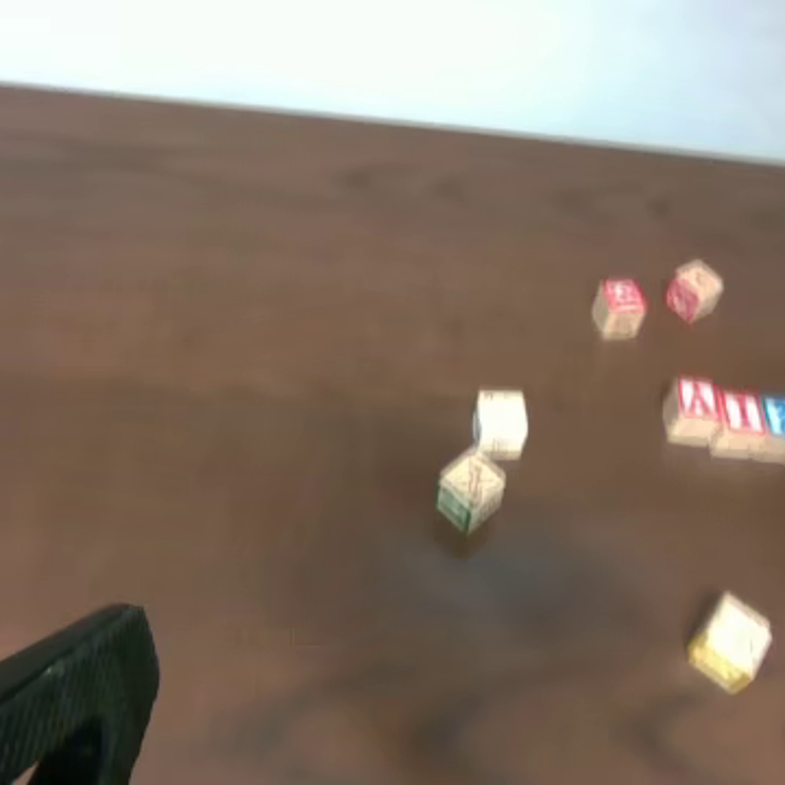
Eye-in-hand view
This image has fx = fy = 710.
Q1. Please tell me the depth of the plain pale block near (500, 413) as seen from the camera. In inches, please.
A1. approximately 18.0 in

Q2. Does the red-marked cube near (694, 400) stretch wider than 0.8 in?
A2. yes

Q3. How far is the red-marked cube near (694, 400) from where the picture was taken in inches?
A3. approximately 19.3 in

